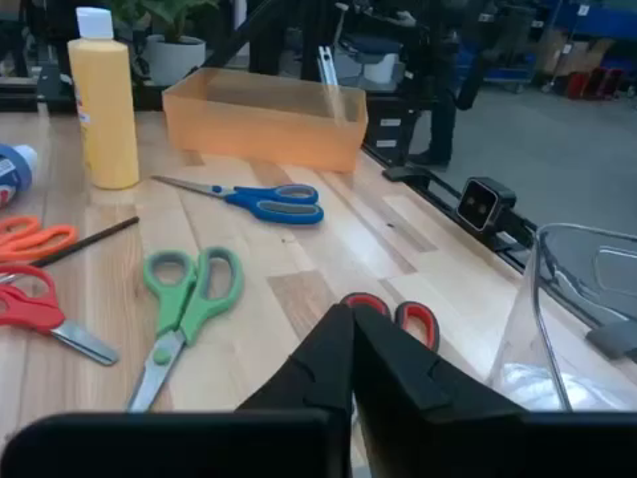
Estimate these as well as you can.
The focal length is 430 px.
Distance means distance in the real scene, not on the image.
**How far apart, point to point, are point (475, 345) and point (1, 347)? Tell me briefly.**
Around 31.4 centimeters, point to point.

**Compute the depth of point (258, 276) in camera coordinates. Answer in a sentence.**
The depth is 35.1 centimeters.

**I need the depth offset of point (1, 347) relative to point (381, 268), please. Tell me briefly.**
-12.3 centimeters, approximately.

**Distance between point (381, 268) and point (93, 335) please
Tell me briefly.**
Around 23.1 centimeters.

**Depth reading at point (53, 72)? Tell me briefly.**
Depth: 64.3 centimeters.

